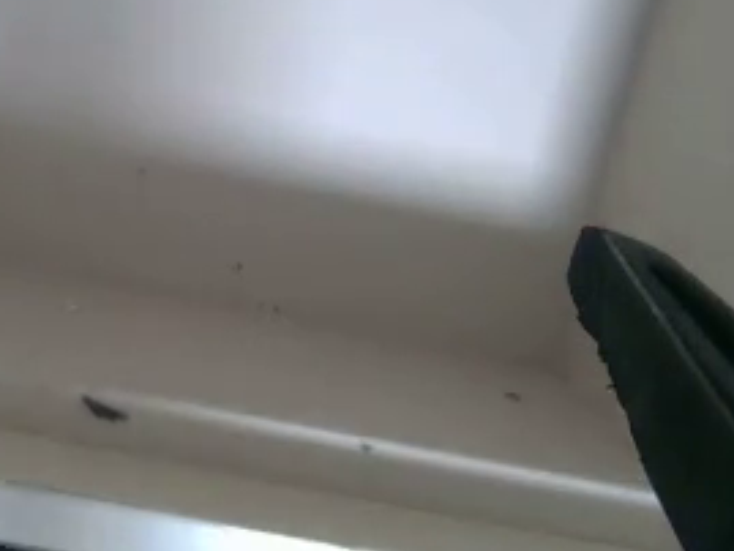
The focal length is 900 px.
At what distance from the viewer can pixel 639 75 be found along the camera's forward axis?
0.39m

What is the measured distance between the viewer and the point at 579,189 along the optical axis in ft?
1.36

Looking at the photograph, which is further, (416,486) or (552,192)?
(552,192)

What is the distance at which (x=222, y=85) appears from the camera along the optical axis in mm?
384

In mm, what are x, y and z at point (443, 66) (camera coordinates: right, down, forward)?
(31, -91, 403)

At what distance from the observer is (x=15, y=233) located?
378 millimetres

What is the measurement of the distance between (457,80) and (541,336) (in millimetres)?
123

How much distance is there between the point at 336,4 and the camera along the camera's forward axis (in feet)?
1.27

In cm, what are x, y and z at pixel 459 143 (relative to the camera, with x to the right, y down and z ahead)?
(3.9, -5.8, 41.1)

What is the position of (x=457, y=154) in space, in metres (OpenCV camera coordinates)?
(0.038, -0.054, 0.412)

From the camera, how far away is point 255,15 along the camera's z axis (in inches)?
14.98

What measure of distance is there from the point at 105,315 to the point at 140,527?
12.9 cm

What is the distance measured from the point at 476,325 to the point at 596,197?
76mm

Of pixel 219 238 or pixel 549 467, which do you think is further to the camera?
pixel 219 238

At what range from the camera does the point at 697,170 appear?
0.34m

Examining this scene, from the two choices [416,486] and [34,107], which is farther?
[34,107]

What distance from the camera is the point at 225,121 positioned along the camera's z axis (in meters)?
0.39

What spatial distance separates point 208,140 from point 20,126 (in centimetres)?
8.3

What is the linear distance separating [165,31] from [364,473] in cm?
21.2

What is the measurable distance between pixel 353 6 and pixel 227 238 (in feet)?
0.37

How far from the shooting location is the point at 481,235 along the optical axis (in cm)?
42.1
